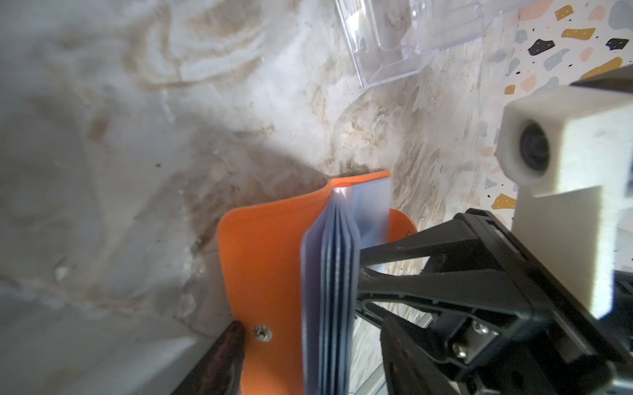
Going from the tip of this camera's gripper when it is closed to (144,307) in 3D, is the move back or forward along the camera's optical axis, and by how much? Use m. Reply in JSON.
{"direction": "back", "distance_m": 0.021}

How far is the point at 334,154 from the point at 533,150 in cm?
8.6

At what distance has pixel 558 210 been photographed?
0.309 ft

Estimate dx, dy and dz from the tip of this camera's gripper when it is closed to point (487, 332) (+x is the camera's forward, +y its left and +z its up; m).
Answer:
(0.010, -0.082, -0.004)

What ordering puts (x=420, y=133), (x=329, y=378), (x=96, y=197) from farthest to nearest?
1. (x=420, y=133)
2. (x=329, y=378)
3. (x=96, y=197)

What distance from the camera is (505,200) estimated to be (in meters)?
0.582

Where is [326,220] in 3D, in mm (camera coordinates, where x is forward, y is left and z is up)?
(90, -6, -5)

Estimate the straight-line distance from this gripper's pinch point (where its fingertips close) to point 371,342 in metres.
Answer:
0.149

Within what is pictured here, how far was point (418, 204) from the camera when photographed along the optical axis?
0.785 ft

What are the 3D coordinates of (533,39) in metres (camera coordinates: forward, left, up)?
(0.531, -0.525, 0.375)

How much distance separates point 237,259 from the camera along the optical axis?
0.286 feet

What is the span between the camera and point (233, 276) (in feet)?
0.290

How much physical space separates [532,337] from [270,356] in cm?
11.9

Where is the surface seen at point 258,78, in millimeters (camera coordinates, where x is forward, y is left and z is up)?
(88, 21, 48)

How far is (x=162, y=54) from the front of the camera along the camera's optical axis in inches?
2.58

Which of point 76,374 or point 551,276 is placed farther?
point 551,276

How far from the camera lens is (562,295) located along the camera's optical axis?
0.099 metres

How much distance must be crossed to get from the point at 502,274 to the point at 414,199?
0.418 feet

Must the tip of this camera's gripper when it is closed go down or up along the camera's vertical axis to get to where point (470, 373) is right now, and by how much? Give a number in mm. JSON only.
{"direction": "down", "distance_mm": 32}

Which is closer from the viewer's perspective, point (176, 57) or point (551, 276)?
point (176, 57)

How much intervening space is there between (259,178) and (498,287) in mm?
117

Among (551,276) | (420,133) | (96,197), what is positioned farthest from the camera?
(420,133)

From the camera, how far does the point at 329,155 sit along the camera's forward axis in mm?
124

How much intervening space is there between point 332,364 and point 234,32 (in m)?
0.120

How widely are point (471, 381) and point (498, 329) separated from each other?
0.039m

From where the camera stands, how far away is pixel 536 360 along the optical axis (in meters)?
0.098
